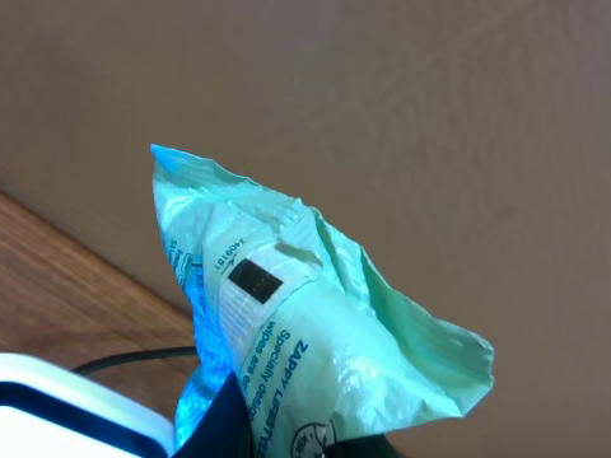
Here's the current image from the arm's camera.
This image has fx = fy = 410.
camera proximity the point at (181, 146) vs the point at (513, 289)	the point at (181, 146)
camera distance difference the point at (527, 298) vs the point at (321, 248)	127 millimetres
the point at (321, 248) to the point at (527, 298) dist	174 millimetres
